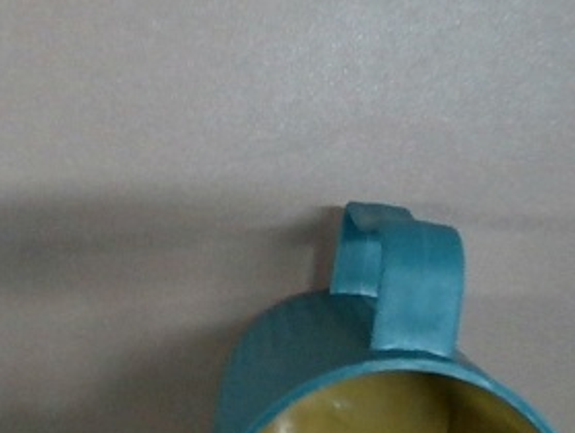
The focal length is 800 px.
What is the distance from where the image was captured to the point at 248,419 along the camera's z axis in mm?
151

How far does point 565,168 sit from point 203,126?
0.351 feet

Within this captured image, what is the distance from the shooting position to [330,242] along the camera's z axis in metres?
0.237

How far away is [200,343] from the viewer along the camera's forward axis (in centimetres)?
23.7

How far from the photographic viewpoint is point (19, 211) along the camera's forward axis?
0.231 meters

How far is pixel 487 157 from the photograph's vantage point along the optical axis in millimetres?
236

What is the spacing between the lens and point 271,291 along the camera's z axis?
0.777 feet

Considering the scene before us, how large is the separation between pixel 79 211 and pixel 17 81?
41 mm

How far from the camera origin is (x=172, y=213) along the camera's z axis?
23.3 cm

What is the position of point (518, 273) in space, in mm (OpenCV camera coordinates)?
(68, 17, 240)

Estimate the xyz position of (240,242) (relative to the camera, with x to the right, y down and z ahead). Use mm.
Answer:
(-14, 8, 235)

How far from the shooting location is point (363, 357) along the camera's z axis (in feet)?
0.501

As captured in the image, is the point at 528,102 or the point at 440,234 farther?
the point at 528,102

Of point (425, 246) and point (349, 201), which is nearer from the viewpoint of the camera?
point (425, 246)

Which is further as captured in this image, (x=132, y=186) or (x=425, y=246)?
(x=132, y=186)

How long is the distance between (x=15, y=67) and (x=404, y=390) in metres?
0.148

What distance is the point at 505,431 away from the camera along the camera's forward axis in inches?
7.38

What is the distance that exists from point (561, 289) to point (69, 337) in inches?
5.81

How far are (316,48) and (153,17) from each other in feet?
0.156

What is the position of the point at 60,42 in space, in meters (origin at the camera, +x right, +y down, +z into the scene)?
(-0.065, -0.050, 0.227)
